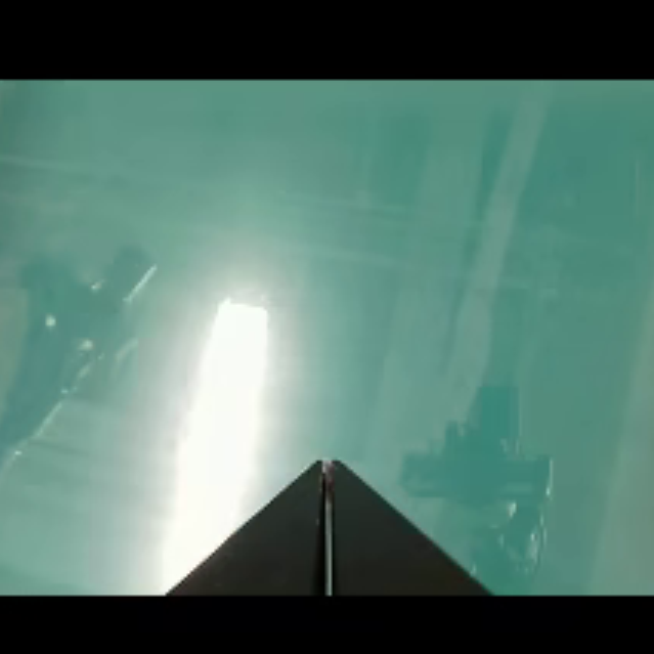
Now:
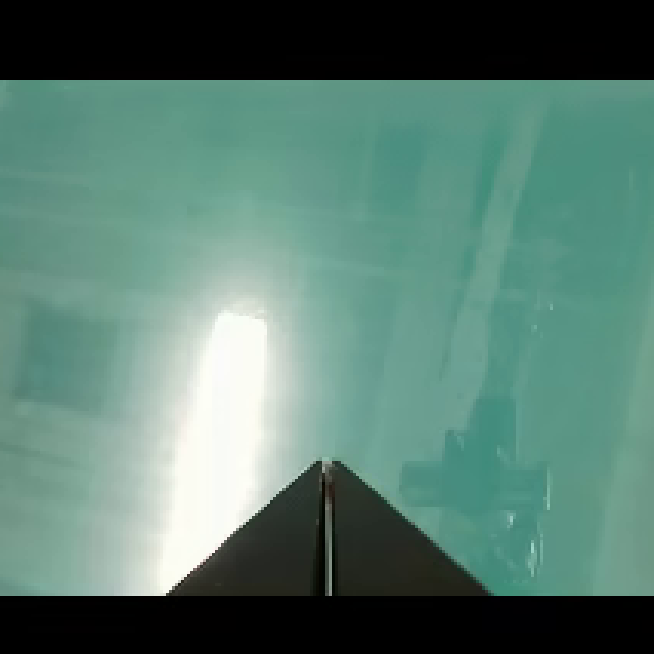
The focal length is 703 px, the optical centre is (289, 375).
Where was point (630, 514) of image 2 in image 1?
[632, 504]
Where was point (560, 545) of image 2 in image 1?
[561, 535]
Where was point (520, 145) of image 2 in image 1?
[523, 134]
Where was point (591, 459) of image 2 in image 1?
[592, 449]
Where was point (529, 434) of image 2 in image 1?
[531, 424]
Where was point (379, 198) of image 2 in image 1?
[381, 187]
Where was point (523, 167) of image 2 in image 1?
[526, 156]
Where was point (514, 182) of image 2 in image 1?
[517, 172]
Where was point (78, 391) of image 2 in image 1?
[80, 381]
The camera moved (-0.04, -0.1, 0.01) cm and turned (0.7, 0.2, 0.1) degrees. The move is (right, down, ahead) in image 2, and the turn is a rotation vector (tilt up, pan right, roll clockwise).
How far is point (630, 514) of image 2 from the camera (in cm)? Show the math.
Match in image 1: (632, 504)
Lens distortion: small
Corrected for the turn = (632, 504) rotated by (-0.7, -0.2, -0.1) degrees = (630, 512)
Parallax in y = 512 - 514 = -2 px, too small to triangulate
Estimated depth ≈ 33.0 cm
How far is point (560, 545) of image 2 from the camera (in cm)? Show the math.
Match in image 1: (561, 535)
Lens distortion: small
Corrected for the turn = (561, 535) rotated by (-0.7, -0.2, -0.1) degrees = (559, 543)
Parallax in y = 543 - 545 = -2 px, too small to triangulate
Estimated depth ≈ 33.9 cm
